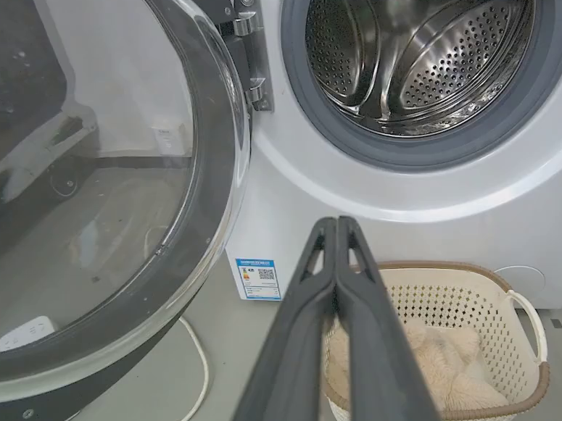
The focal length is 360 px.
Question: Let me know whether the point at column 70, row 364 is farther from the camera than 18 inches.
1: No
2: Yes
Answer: 1

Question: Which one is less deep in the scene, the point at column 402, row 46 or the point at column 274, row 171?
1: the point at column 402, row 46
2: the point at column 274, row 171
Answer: 2

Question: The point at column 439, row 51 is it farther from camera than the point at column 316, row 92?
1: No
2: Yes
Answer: 2

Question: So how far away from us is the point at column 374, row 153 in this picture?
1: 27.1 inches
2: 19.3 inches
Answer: 2

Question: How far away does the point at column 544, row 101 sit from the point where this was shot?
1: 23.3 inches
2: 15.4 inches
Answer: 2

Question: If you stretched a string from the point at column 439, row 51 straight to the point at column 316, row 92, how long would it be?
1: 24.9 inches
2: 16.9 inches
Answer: 2

